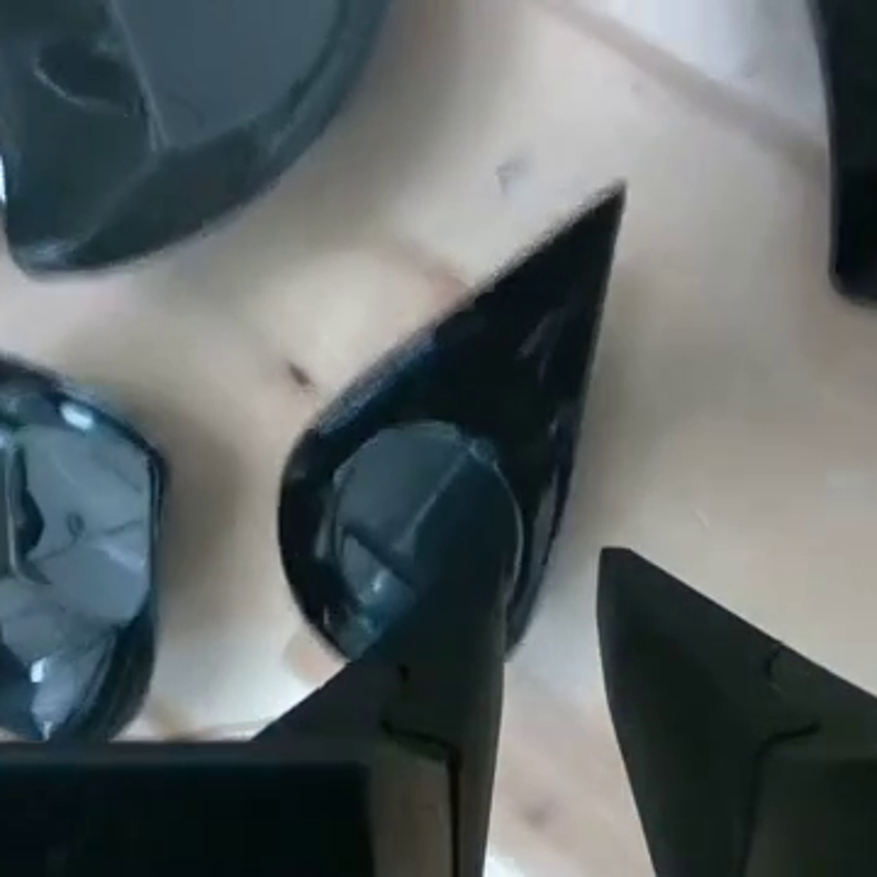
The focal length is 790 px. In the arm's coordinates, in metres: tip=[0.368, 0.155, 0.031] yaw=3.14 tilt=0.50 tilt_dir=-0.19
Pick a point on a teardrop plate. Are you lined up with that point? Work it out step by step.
Teardrop plate: pixel (488, 366)
Going straight down, the gripper lands at: (608, 526)
Offset right in the image ≈ -0.016 m
Offset up in the image ≈ 0.027 m
Image right, in the arm's axes = (cos(yaw), sin(yaw)) = (cos(3.14), sin(3.14)) = (-1.000, 0.002)
Image up, in the arm's axes = (-sin(yaw), cos(yaw)) = (-0.002, -1.000)
Move = offset right × image right + offset up × image up = -0.016 × (-1.000, 0.002) + 0.027 × (-0.002, -1.000) = (0.016, -0.027) m
New position = tip + move = (0.368, 0.155) + (0.016, -0.027) = (0.384, 0.128) m
Length of the move = √(0.016² + (-0.027)²) = 0.031 m
Lined up (within 0.02 m)? 0.031 ≥ 0.02, so no
